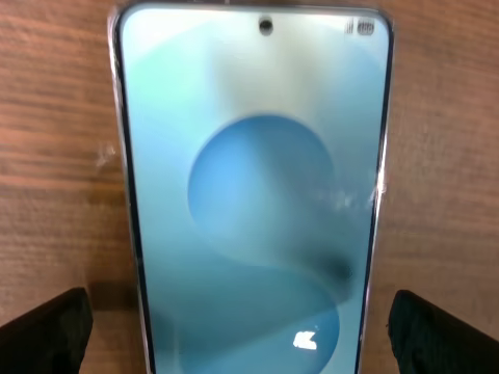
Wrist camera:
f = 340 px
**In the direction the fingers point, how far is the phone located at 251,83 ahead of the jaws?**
16 millimeters.

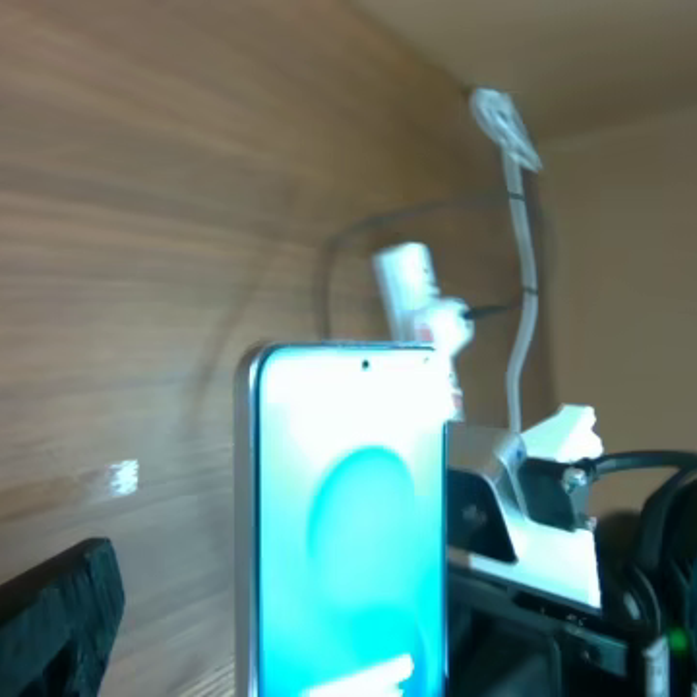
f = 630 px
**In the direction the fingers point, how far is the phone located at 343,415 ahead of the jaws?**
67 millimeters.

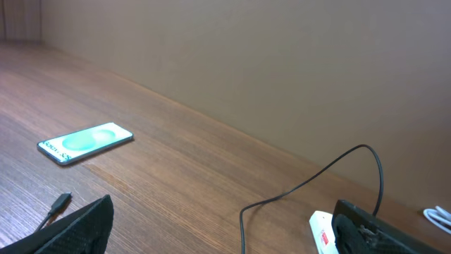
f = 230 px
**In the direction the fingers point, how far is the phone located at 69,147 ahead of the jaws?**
251 millimeters.

